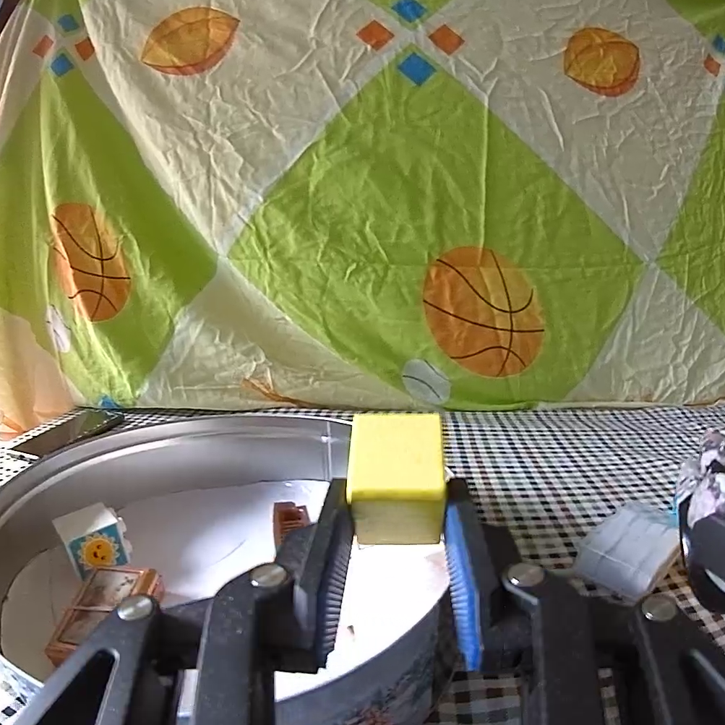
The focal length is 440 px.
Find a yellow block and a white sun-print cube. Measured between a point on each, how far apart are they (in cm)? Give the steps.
Yellow block: at (397, 477), depth: about 10.8 cm
White sun-print cube: at (94, 542), depth: about 19.6 cm
Gap in the image plane: about 18.5 cm
Depth gap = 19.6 - 10.8 = 8.8 cm
Total distance = sqrt(gap in the image plane^2 + depth gap^2) = sqrt(18.5^2 + 8.8^2) = 20.5 cm
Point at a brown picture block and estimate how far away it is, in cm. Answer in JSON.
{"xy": [107, 597], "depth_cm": 16.4}
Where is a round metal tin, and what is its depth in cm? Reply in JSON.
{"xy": [179, 446], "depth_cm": 31.2}
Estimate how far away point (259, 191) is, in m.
0.465
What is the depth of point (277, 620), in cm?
7.0
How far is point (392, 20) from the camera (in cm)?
42.4
